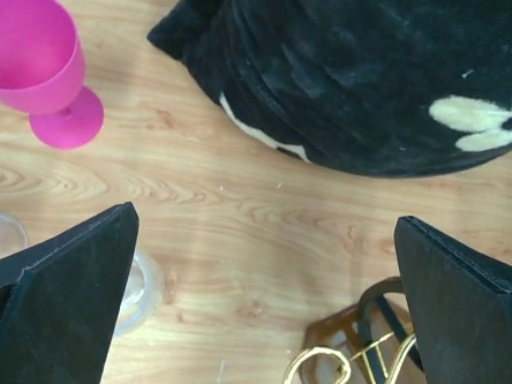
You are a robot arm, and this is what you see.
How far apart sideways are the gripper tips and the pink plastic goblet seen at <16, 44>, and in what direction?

Left 21.2 centimeters.

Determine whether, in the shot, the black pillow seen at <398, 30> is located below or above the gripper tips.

Above.

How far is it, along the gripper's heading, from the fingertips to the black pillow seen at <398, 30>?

12.6 centimeters.

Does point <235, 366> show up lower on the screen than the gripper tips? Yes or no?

Yes.

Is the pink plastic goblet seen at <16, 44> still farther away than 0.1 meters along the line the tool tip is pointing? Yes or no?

Yes.

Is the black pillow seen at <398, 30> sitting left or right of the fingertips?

Right.

